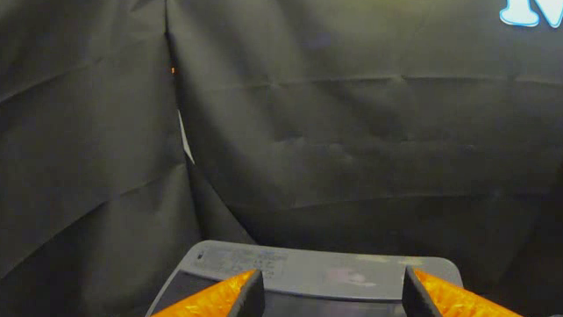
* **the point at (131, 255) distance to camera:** 59.8 cm.
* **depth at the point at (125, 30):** 54.7 cm.
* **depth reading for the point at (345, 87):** 58.9 cm.
